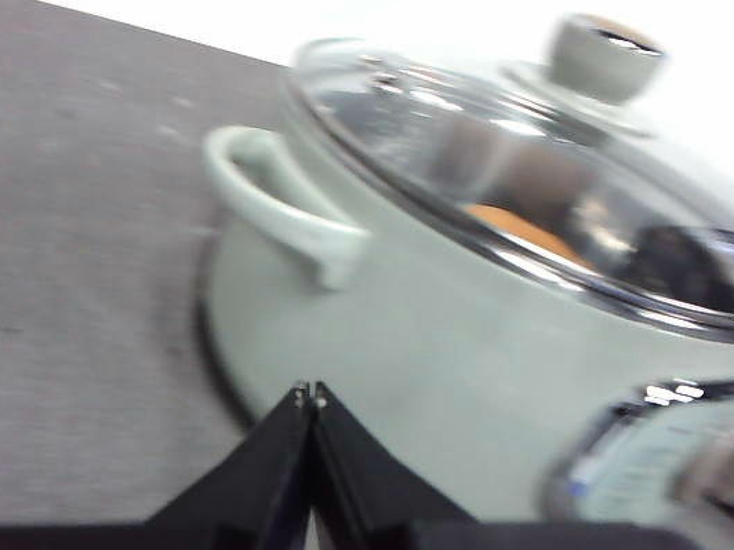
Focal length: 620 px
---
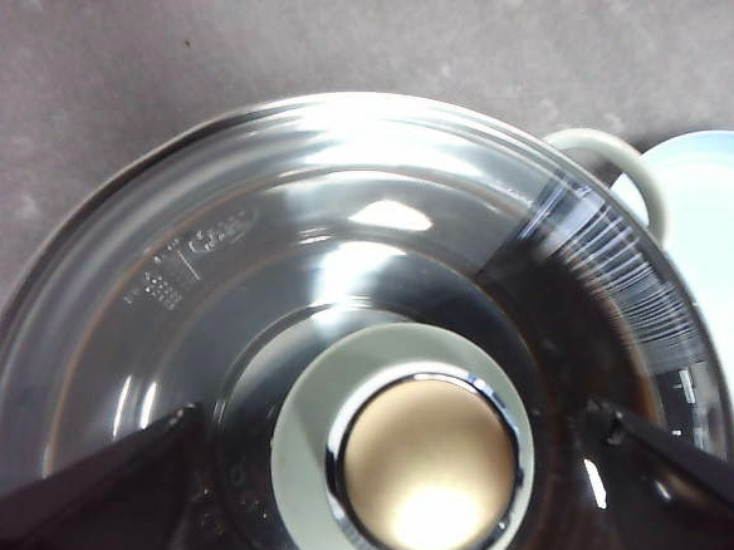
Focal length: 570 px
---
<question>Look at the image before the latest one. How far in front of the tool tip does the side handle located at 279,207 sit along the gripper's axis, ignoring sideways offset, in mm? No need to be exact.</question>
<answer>about 91 mm</answer>
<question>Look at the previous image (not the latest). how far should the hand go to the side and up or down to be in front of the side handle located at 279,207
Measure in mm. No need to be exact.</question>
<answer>10 mm to the left; 20 mm up</answer>
